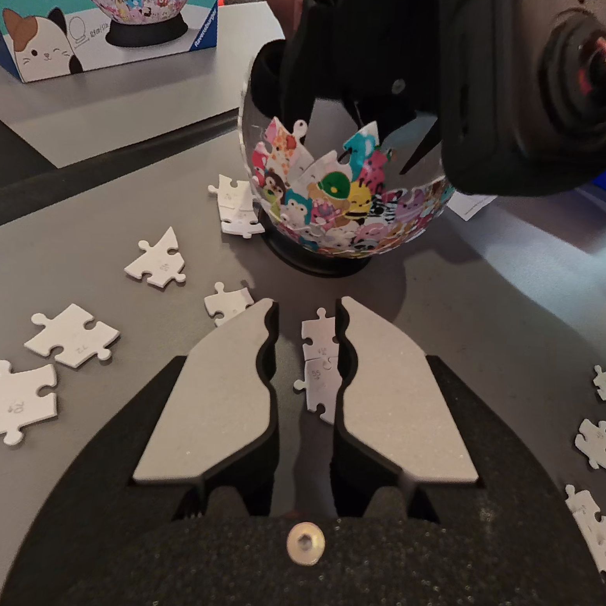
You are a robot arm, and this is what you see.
The point at 212,374 sits 0.09 m from the camera.
The distance between the lens and the point at 565,356 is 0.24 m.
Between the point at 270,293 and the glossy half-built puzzle ball located at 341,198, the one more in the foreground is the glossy half-built puzzle ball located at 341,198.
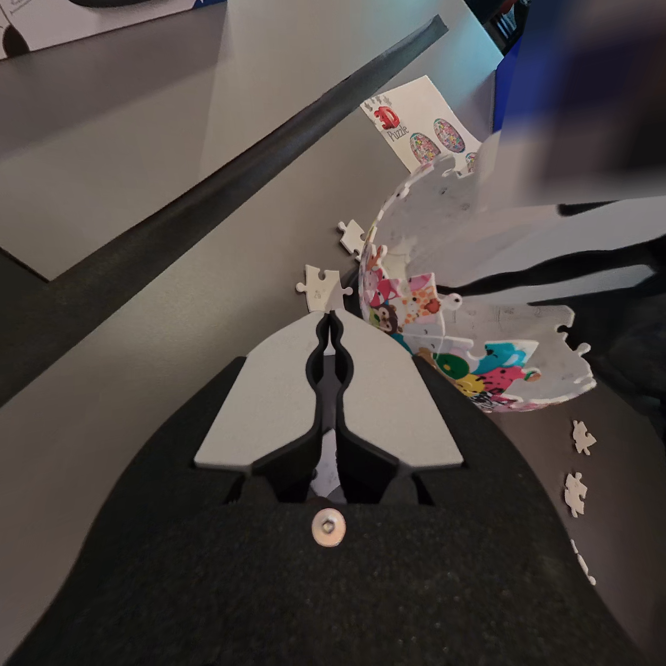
The half-built puzzle ball located at 414,317 sits 0.11 m from the camera.
The distance between the lens and the point at 441,293 is 0.12 m.
Between the point at 419,374 and the dark strip located at 230,169, the one more in the foreground is the point at 419,374.
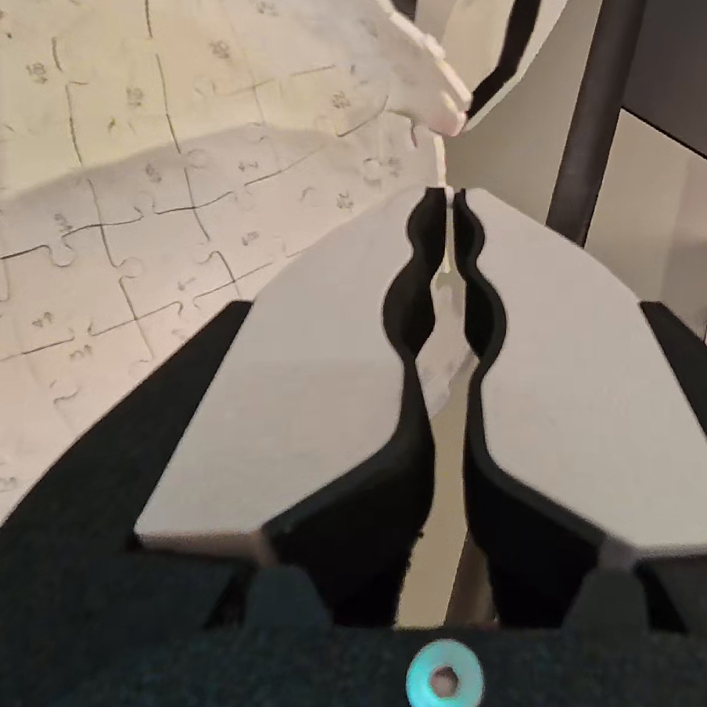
The point at 579,278 sits 0.09 m from the camera.
The distance between the lens and the point at 109,224 is 0.17 m.
Between the point at 400,335 and the point at 403,62, the one more in the foreground is the point at 400,335.
